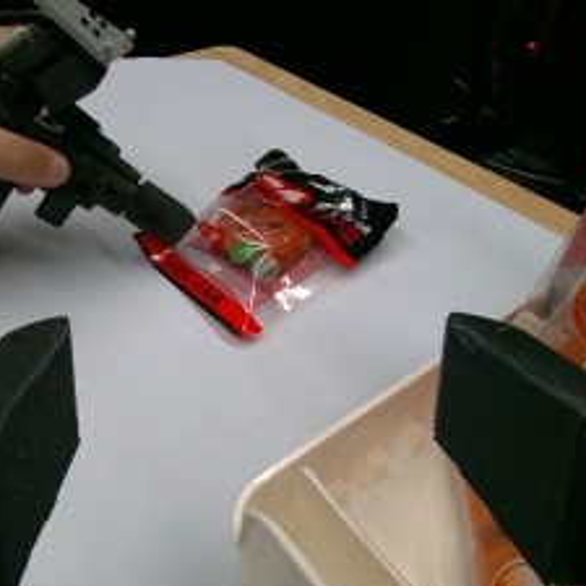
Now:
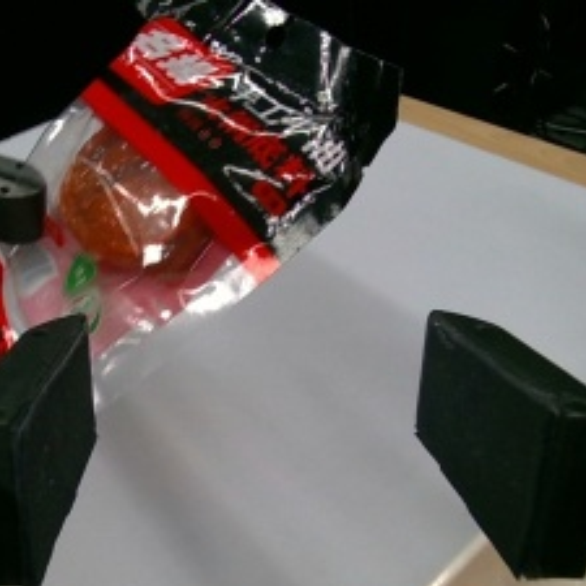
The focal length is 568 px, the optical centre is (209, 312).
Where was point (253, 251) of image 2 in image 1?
moved
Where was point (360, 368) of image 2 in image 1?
[273, 316]
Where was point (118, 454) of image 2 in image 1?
hidden
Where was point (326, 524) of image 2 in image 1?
[225, 431]
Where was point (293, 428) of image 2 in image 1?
[208, 356]
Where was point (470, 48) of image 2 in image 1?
[425, 78]
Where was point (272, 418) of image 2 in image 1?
[191, 346]
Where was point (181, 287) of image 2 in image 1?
moved
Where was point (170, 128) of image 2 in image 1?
moved
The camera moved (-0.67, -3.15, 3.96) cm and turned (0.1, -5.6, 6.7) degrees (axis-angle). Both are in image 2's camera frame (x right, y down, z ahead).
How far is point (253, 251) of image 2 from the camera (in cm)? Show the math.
Match in image 1: it moved, so can't triangulate
Estimated depth ≈ 15.9 cm
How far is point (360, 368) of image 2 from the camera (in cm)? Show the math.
Match in image 1: (273, 316)
Lens distortion: small
With the camera's turn undone = (273, 316) rotated by (-0.1, 5.6, -6.7) degrees = (330, 306)
Disparity in y = 306 - 368 = -62 px
Pixels from centre = 306 - 312 = -6 px
Depth = (focal length × move down - pixels from centre × move ahead) / disparity = (568 × (-3.15) - (-6) × 3.96) / (-62) = (-1789.2 - (-23.76)) / (-62) = -1765.44 / (-62) = 28.5 cm
